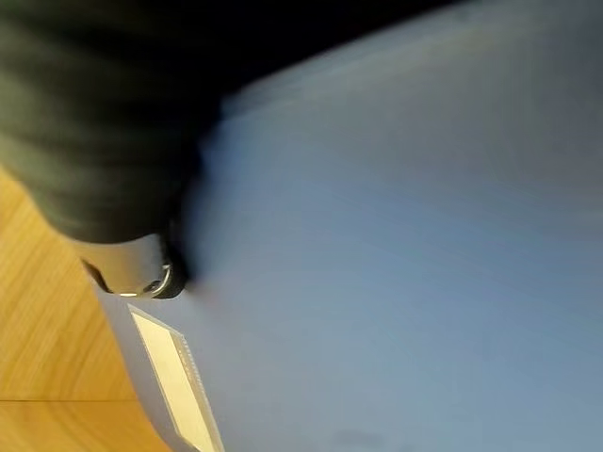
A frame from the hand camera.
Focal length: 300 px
Question: Length of the straight line joining point 222,427 and point 315,112 in centimeters?
Answer: around 11.8 centimetres

Question: Length of the straight line joining point 301,430 and point 228,99 in centimeters?
Answer: around 9.6 centimetres

Question: Length of the straight line joining point 204,215 and point 262,201 in centimeters?
Answer: around 3.1 centimetres

